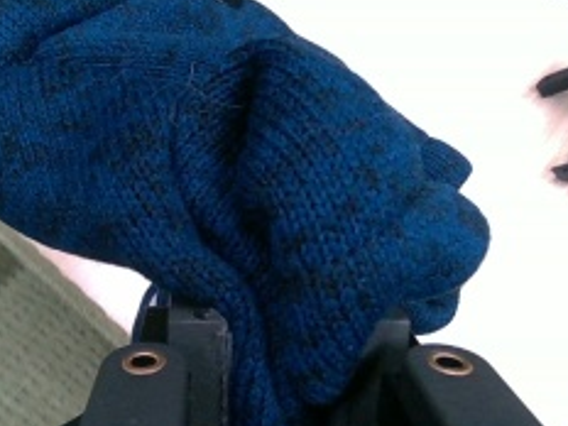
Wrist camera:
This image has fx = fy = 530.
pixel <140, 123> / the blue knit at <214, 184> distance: 0.6 in
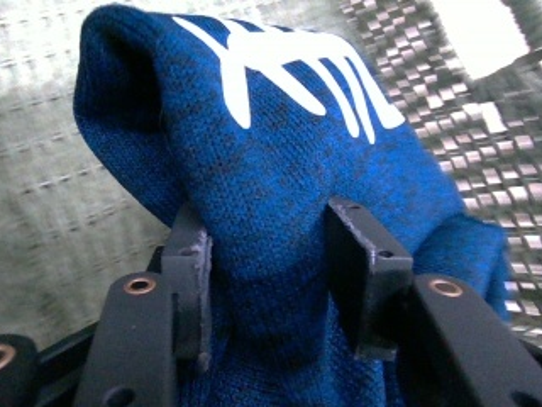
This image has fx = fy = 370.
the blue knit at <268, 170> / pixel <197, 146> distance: 0.7 in
